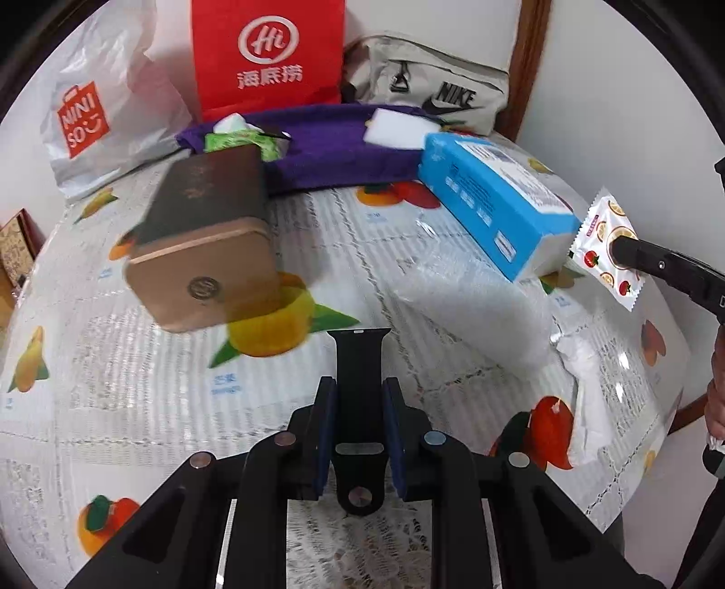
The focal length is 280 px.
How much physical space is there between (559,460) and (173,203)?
0.889 ft

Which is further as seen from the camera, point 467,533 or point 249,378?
point 249,378

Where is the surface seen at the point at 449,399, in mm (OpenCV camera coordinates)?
(49, 46, 139)

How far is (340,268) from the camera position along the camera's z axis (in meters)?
0.185

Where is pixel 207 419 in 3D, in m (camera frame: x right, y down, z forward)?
(-0.076, 0.053, 0.119)

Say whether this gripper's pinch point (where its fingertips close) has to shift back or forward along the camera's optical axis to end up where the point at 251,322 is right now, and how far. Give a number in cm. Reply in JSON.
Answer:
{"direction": "forward", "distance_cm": 2.5}

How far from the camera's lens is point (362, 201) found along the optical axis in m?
0.235

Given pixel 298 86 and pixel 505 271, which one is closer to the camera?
pixel 505 271

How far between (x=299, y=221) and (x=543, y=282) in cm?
21.3

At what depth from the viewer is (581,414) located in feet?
0.441

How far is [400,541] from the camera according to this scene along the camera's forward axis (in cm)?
9.4

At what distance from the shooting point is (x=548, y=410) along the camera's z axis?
0.452 ft

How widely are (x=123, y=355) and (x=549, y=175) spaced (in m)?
0.642

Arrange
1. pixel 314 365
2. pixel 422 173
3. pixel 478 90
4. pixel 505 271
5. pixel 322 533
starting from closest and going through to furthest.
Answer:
pixel 322 533 < pixel 314 365 < pixel 505 271 < pixel 422 173 < pixel 478 90

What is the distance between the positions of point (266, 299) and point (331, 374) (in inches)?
2.17

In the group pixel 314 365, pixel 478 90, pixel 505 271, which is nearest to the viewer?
pixel 314 365

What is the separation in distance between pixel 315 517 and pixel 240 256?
0.125 m

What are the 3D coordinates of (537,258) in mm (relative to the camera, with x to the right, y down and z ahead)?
(132, -42, 171)

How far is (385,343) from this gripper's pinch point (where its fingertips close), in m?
0.035

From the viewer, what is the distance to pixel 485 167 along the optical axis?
190 millimetres

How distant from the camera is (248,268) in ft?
0.424

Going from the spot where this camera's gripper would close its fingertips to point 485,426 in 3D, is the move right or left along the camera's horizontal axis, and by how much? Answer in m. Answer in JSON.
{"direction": "right", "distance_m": 0.070}

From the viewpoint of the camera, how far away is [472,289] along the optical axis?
18.5 centimetres

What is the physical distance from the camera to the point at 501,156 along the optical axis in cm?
21.3

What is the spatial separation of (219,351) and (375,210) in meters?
0.169

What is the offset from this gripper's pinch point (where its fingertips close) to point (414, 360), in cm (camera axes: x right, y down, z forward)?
(3.2, -0.9, 2.0)

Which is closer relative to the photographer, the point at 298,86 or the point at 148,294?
the point at 148,294
